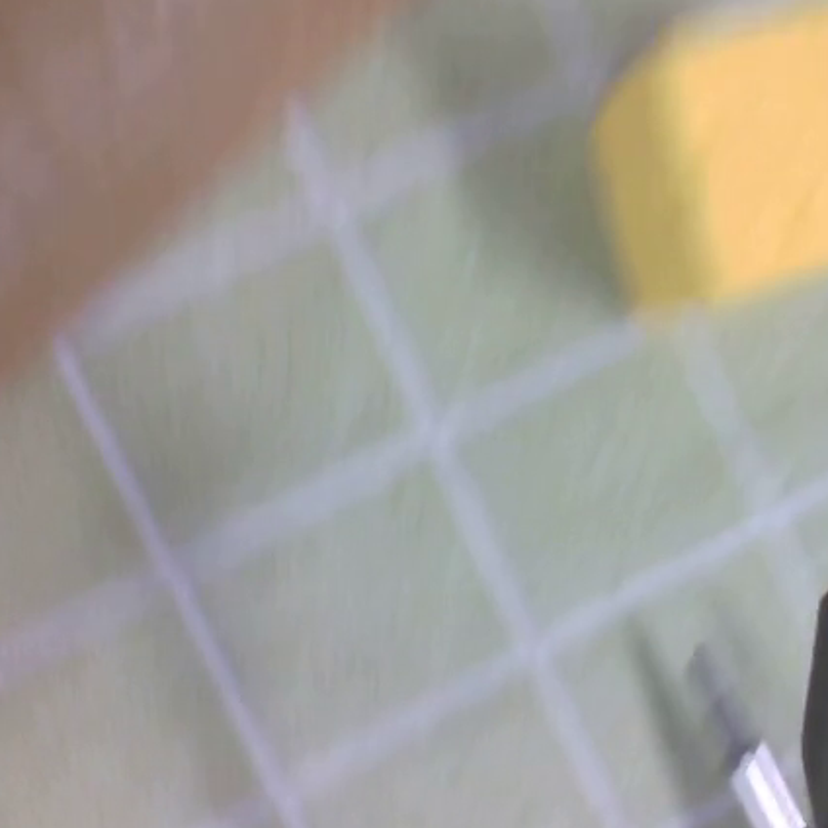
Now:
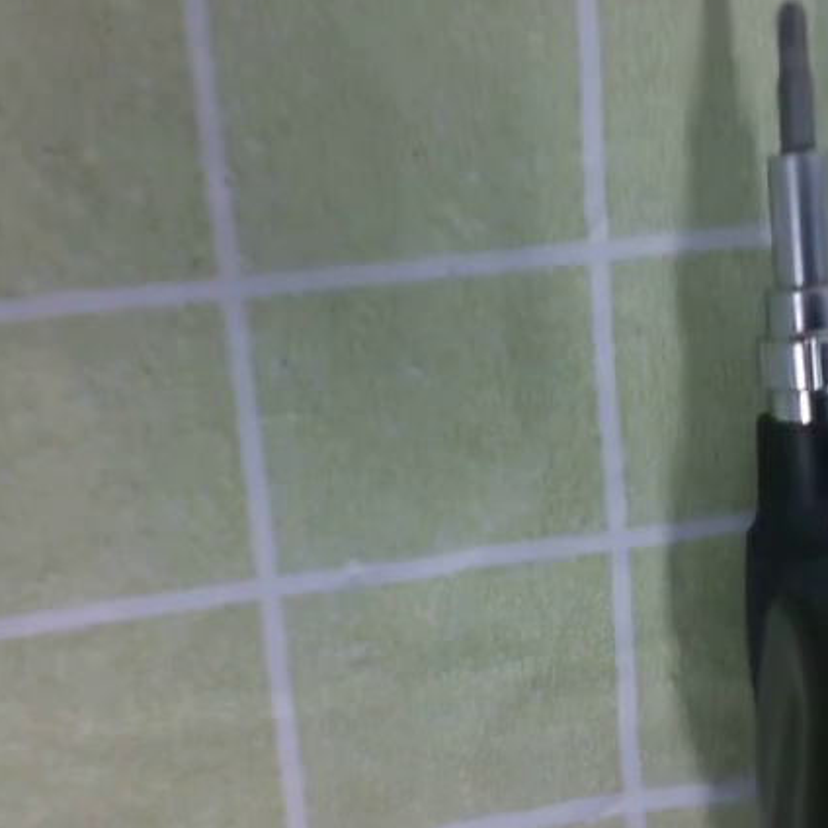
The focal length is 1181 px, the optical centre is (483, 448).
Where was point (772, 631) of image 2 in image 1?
on the gripper
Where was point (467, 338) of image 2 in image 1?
out of view
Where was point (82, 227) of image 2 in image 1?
out of view
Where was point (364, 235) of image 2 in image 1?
out of view
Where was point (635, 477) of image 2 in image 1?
out of view
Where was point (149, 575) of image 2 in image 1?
out of view
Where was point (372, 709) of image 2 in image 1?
out of view
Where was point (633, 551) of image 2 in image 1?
out of view
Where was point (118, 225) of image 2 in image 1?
out of view
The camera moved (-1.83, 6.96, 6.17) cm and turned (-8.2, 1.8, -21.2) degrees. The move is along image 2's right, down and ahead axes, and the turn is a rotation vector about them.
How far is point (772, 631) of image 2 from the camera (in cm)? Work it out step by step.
In image 1: it moves with the camera, so can't triangulate
Depth by eye ≈ 11.0 cm
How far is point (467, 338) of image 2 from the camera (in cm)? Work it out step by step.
In image 1: out of view, so can't triangulate
Depth by eye ≈ 15.5 cm
